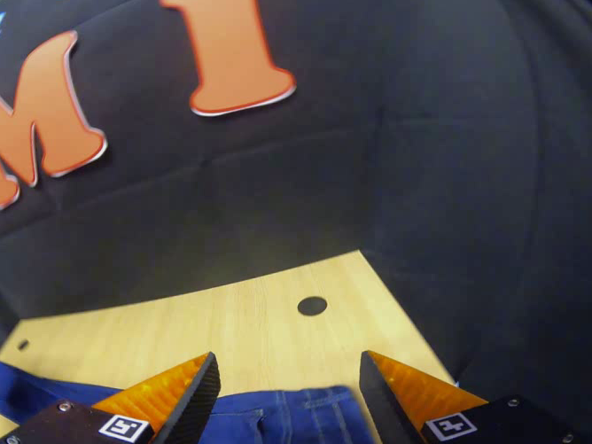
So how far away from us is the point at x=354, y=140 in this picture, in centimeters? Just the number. 43.2
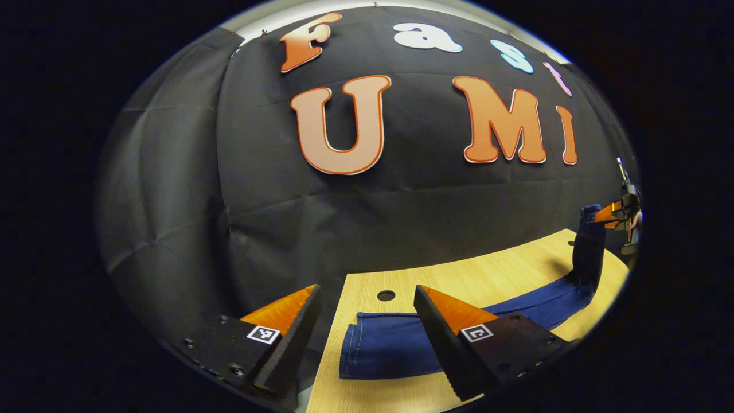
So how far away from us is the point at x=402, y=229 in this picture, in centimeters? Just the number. 59.4
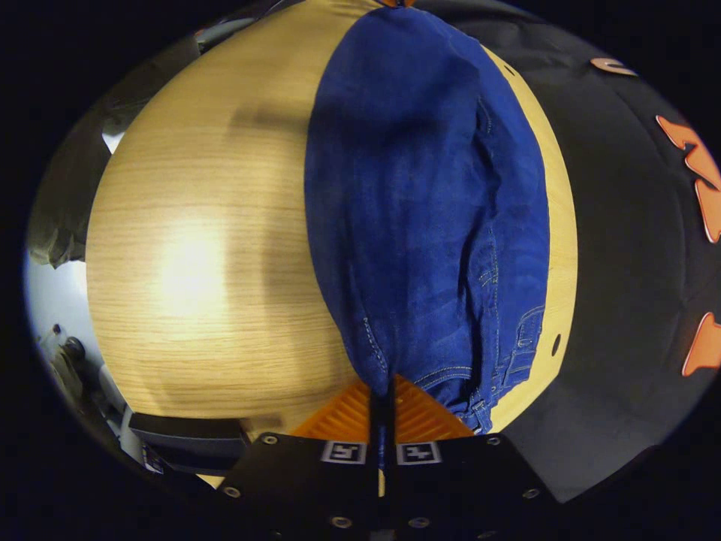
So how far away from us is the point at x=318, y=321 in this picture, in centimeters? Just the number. 11.7
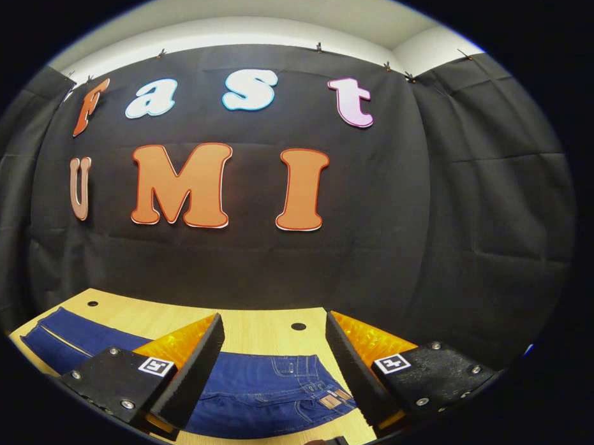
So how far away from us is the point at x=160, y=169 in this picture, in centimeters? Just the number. 48.7
